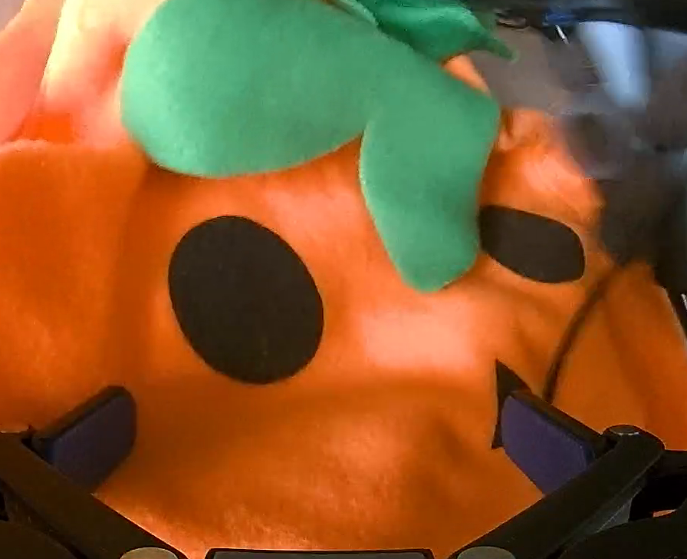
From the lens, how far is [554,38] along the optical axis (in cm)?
44.7

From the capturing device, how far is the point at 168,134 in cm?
17.1

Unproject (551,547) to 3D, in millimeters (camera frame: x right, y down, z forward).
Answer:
(27, 34, 65)

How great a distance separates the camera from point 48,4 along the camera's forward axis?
18.2 cm

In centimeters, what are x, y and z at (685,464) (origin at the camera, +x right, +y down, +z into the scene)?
(6.0, 3.2, 8.4)

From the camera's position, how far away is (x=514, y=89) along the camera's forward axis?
0.37m

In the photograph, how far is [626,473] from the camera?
0.266ft

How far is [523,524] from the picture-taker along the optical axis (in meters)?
0.07

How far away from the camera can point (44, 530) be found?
67mm

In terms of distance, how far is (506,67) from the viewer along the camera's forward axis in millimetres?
374

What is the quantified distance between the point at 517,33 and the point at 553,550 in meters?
0.43

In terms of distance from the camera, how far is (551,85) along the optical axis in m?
0.41

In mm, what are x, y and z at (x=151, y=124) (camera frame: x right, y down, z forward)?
(-60, -49, 170)
